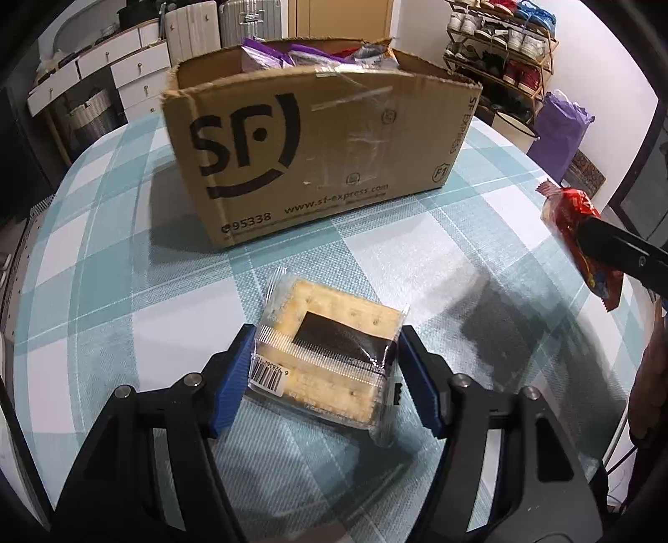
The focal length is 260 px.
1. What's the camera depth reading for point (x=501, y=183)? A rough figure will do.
Maybe 25 cm.
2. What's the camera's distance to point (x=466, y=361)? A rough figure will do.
Around 14 cm.
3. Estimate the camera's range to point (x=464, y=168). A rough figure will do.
Looks like 26 cm.
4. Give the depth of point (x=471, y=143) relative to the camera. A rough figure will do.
About 31 cm from the camera.
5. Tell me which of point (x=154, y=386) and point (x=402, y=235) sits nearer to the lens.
It looks like point (x=154, y=386) is nearer.
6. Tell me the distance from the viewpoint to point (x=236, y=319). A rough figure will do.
Point (x=236, y=319) sits about 15 cm away.
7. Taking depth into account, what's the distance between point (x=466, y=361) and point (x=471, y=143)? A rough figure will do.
I'd say 31 cm.
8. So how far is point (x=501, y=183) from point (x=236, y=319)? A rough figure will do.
Around 32 cm.
